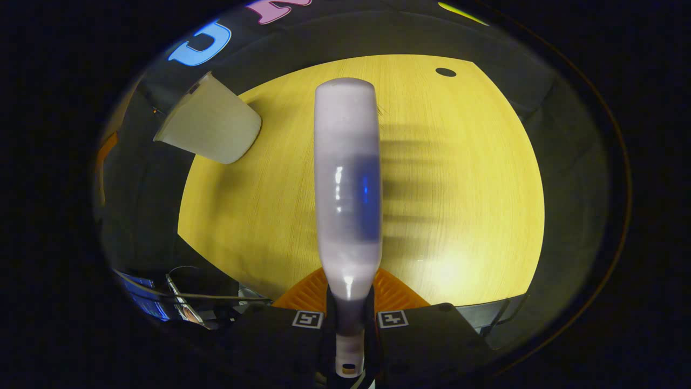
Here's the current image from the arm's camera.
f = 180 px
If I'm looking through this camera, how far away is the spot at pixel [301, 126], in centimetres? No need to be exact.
Maybe 29 centimetres.
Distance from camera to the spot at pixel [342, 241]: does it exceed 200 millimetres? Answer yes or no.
no
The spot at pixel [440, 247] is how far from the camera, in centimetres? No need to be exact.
About 19 centimetres.
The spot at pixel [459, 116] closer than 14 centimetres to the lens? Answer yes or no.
no
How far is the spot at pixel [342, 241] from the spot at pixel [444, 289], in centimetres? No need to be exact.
Roughly 19 centimetres.
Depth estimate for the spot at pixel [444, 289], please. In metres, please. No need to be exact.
It's about 0.17 metres away.
